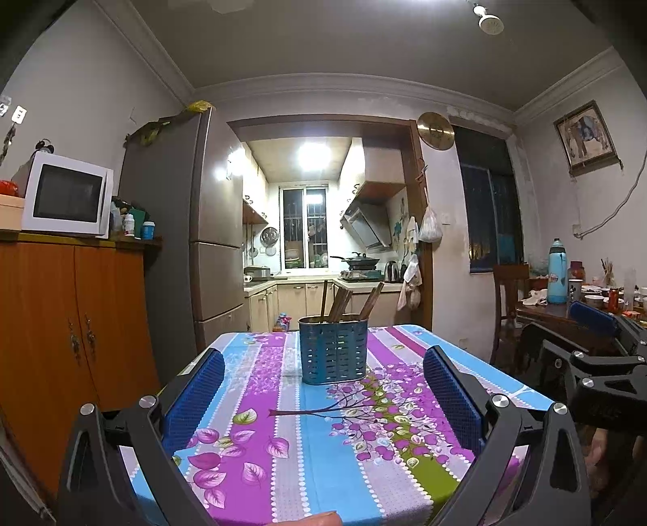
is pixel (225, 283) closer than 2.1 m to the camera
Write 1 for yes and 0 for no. 1
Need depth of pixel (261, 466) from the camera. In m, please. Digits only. 0.25
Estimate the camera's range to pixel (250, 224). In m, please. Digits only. 3.71
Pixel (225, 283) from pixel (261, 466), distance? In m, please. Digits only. 1.10
